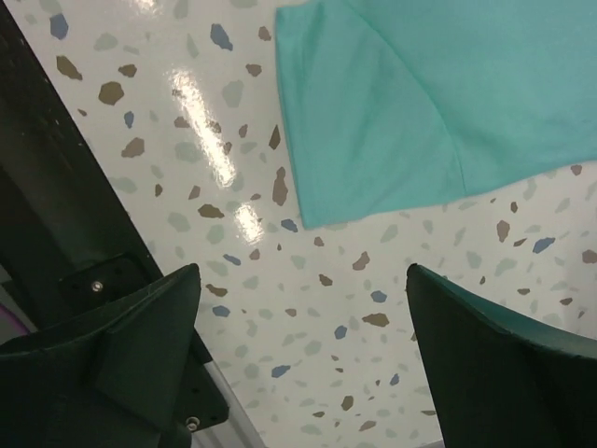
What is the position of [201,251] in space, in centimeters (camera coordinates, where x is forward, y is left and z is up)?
(31.2, 8.9, -1.9)

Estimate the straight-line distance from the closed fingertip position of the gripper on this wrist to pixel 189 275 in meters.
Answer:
0.04

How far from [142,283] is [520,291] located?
348 millimetres

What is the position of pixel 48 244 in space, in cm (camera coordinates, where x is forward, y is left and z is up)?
(29.6, 21.0, -1.2)

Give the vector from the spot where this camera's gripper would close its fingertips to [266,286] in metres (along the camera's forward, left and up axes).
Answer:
(0.180, 0.034, -0.032)

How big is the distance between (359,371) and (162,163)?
27.2 centimetres

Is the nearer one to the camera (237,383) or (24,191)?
(24,191)

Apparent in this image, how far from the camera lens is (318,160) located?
0.952 ft

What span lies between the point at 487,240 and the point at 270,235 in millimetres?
194

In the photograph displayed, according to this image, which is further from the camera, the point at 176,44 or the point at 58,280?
the point at 58,280

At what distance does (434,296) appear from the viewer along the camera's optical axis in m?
0.12

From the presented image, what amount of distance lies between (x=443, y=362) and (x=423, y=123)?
0.719ft

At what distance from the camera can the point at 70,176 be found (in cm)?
27.9

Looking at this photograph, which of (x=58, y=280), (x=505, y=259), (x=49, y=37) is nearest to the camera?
(x=49, y=37)

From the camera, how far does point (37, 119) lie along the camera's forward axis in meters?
0.26

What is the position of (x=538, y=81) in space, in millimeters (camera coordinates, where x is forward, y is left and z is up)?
(278, -179, 114)

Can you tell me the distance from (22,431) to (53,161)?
27.1 centimetres

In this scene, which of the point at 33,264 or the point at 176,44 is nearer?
the point at 176,44

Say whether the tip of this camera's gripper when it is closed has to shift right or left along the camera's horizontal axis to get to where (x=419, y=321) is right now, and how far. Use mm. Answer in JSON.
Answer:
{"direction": "right", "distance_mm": 43}

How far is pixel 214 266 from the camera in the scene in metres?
0.32

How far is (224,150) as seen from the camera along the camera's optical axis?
283mm

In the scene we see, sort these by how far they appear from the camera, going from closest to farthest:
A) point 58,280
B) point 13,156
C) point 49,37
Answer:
point 49,37 < point 13,156 < point 58,280

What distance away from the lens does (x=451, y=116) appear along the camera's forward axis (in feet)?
0.93

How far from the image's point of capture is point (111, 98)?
0.26 meters

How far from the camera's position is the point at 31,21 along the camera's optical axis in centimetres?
24.3

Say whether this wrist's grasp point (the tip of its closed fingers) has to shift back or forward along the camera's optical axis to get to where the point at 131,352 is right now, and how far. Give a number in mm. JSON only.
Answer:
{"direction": "back", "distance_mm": 58}

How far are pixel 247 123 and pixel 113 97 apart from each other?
0.321ft
